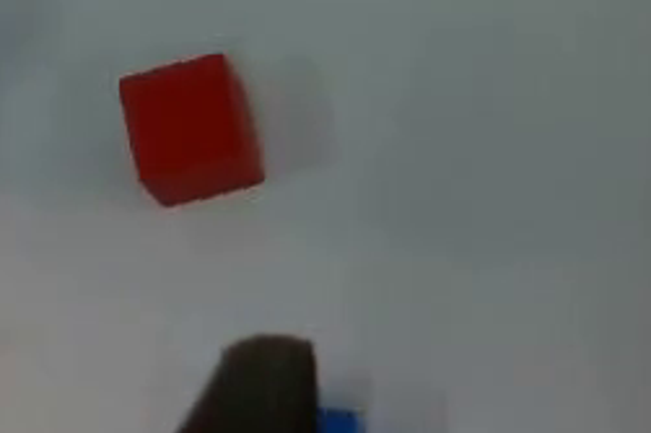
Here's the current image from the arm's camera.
> Should the operator aim the camera further left or right to push the small red block near [193, 130] out of the frame sooner?
right
> In an unaltered print of this photo, which half, left or right, should you tell a friend to check for the small red block near [193, 130]?
left
